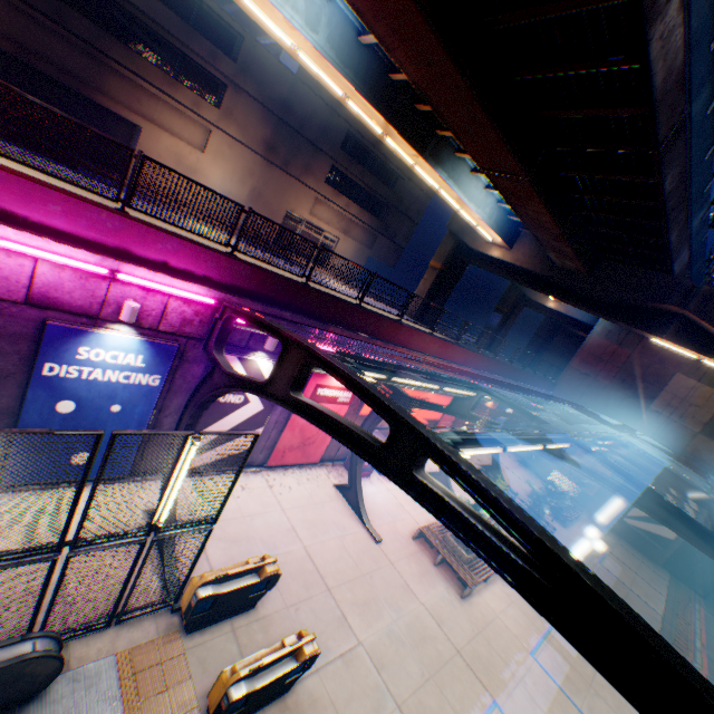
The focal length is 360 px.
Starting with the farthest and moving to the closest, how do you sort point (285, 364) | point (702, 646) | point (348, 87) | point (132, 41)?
point (132, 41)
point (702, 646)
point (348, 87)
point (285, 364)

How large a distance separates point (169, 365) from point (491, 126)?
1163 centimetres

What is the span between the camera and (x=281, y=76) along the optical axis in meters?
25.5

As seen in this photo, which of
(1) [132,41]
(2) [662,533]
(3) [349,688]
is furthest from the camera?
(2) [662,533]

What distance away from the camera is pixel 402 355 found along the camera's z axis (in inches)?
539

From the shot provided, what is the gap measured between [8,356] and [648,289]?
84.9ft

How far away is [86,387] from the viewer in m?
8.35

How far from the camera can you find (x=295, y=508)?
1263 cm

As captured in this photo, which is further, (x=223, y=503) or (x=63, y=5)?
(x=63, y=5)

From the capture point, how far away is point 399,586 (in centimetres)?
1175

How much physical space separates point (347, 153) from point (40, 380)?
100ft

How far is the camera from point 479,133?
38.0 ft

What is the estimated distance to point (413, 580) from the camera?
12258mm

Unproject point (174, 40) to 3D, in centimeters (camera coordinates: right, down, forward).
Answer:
(-1093, -1895, 2139)

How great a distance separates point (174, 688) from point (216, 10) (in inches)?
1249

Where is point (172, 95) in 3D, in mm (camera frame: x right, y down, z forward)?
(-11669, -16534, 22562)

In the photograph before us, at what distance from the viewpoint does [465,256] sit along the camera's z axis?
1125 inches

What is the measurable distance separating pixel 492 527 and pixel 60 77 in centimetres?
2915

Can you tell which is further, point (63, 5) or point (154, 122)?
point (154, 122)

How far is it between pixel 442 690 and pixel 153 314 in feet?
39.5

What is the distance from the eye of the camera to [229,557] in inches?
384

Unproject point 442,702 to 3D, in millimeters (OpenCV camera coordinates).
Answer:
(2155, 8720, 9016)

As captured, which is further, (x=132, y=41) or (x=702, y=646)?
(x=132, y=41)
